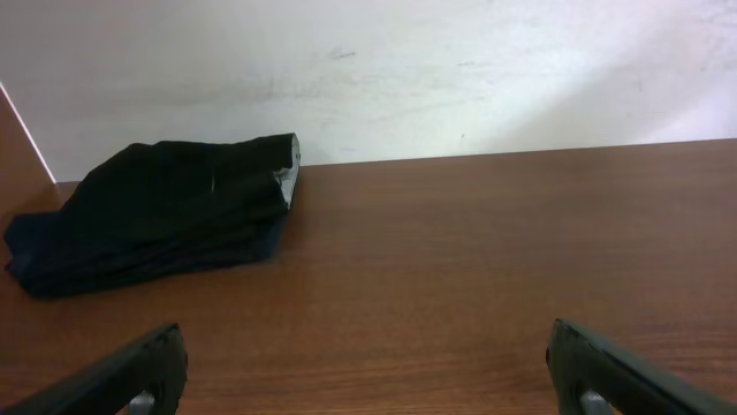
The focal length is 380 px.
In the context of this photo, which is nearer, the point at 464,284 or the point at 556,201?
the point at 464,284

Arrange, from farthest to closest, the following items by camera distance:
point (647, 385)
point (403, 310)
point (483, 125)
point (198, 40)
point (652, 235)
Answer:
point (483, 125) > point (198, 40) > point (652, 235) > point (403, 310) > point (647, 385)

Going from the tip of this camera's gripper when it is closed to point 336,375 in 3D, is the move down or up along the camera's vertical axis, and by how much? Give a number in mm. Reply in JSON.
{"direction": "down", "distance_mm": 92}

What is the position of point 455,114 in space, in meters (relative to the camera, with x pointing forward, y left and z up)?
(0.602, -0.136, 0.151)

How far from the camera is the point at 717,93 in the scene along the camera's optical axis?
585 mm

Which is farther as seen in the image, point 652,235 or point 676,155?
point 676,155

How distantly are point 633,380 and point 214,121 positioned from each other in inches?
25.24

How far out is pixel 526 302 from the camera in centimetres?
33.3

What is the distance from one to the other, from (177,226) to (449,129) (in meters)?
0.425

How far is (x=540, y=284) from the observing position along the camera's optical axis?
0.353 metres

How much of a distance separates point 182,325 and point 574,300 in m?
0.353

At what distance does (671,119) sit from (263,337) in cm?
69.9

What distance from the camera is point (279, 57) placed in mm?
558

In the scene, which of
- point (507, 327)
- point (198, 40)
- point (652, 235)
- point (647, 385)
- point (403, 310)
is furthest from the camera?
point (198, 40)

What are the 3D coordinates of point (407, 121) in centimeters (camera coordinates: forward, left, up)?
(60.7, -5.9, 14.1)

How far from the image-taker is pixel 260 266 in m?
0.405

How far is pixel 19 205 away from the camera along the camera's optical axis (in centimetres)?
58.7

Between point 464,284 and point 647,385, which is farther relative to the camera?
point 464,284

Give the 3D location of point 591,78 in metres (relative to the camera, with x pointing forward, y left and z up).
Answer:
(0.574, -0.342, 0.201)

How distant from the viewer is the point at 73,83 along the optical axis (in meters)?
0.574

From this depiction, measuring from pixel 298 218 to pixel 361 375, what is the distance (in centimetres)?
25.2

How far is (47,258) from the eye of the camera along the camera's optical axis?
395 mm

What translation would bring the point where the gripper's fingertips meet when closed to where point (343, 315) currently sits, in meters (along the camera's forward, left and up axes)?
(0.241, 0.023, -0.062)

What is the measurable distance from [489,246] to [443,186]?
152mm

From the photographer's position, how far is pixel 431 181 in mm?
557

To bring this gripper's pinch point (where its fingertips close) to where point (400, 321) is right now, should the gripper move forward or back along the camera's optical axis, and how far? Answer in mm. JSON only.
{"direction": "forward", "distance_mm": 229}

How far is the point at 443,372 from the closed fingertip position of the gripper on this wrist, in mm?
210
